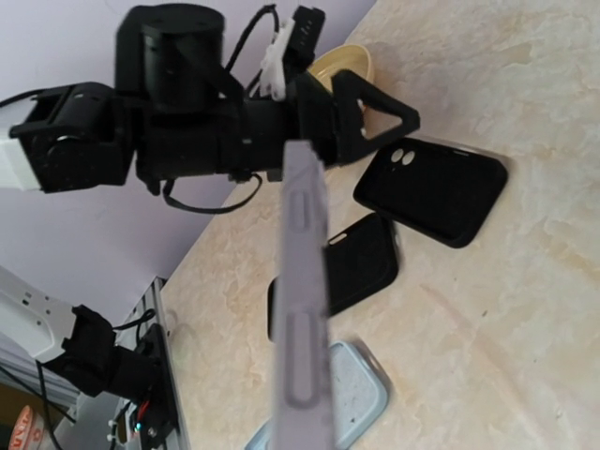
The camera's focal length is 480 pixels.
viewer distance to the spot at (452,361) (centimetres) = 30.5
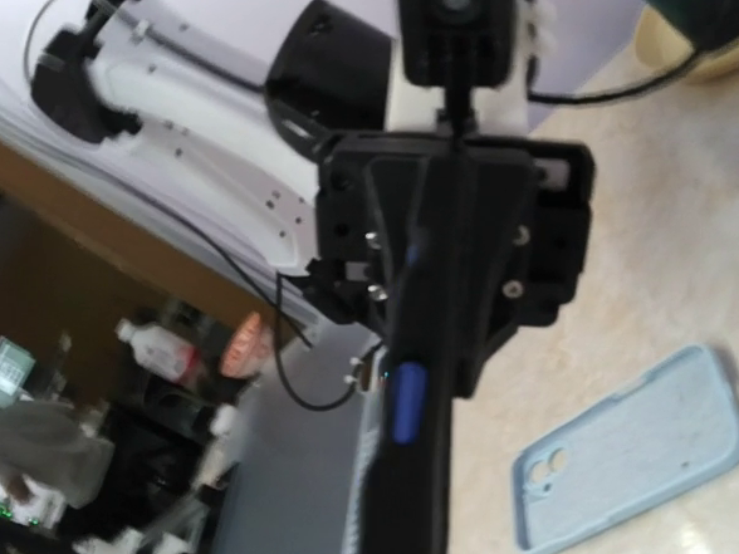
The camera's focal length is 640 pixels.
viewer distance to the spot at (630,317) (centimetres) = 39.7
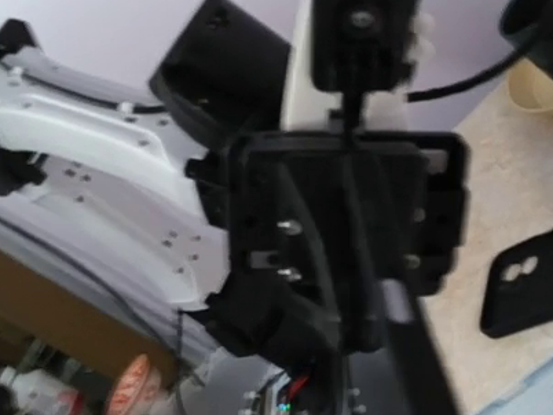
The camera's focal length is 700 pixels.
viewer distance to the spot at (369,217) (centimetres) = 19.2
